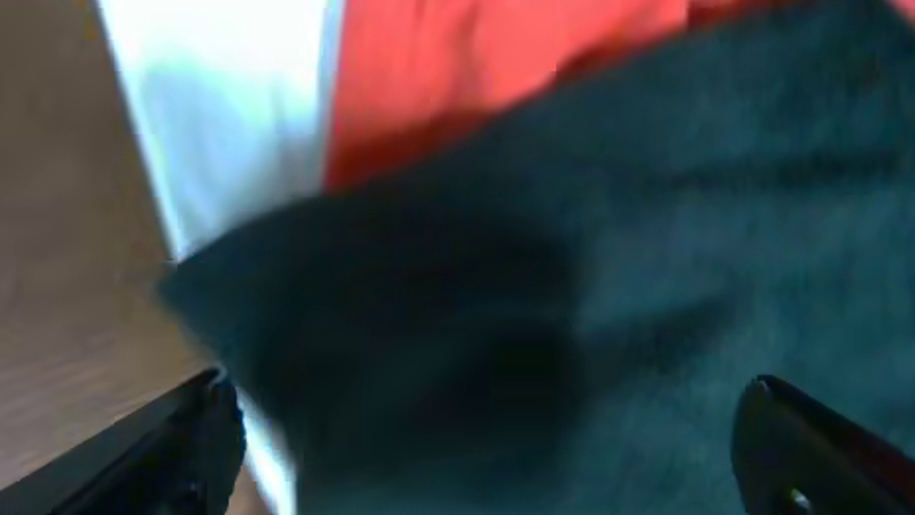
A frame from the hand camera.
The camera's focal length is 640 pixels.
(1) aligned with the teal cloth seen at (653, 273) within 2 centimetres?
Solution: No
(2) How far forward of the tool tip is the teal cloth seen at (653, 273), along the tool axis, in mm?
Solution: ~43 millimetres
